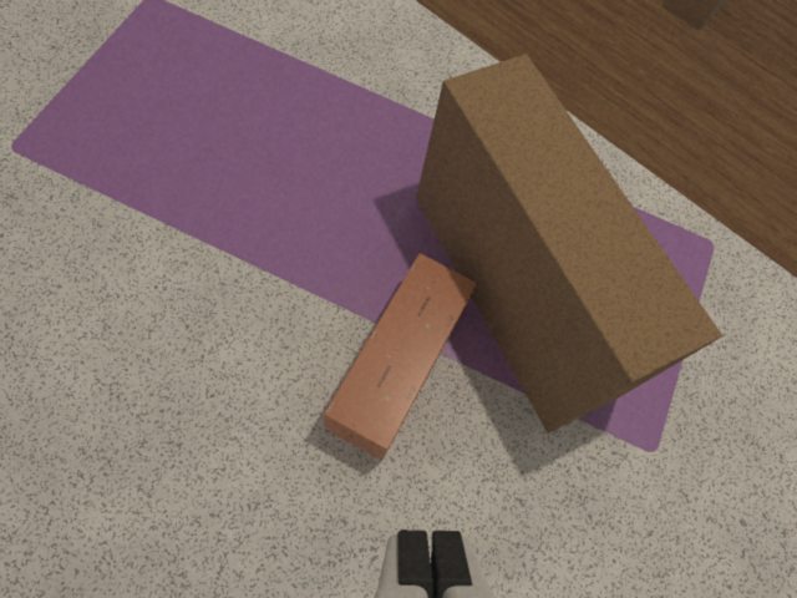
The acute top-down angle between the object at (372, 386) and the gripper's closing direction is 63°.
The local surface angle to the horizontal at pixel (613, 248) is 0°.
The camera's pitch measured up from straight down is 24°.
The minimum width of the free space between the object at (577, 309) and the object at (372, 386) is 0.3 inches.
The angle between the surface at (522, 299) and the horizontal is 90°.
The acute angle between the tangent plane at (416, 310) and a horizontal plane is 0°.
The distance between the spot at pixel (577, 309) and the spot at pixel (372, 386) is 6.4 inches.
